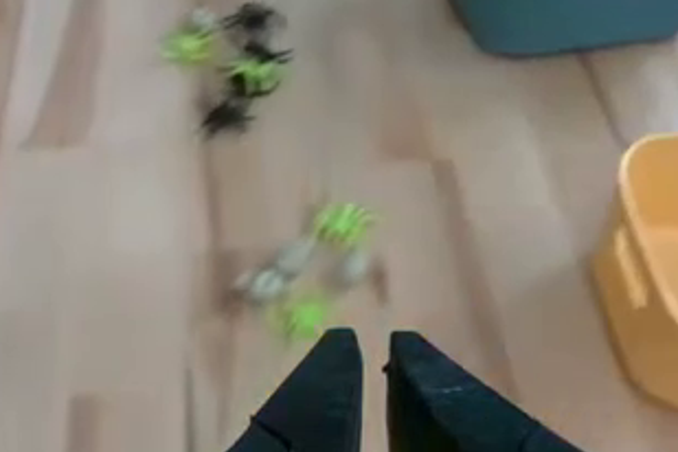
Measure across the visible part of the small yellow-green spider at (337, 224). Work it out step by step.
Physical span ≈ 2.6 cm
Edges: (314, 224), (371, 224)
Span in the image = 371 - 314 = 57 px
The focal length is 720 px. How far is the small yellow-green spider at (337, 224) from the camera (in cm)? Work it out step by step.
Distance from the camera = focal length * physical span / span in the image = 720 * 2.6 / 57 = 32.8 cm
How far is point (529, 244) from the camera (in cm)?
32.6
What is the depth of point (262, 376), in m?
0.28
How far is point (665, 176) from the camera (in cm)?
30.0
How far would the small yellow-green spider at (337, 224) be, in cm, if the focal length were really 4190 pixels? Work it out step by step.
Distance from the camera = focal length * physical span / span in the image = 4190 * 2.6 / 57 = 191.1 cm
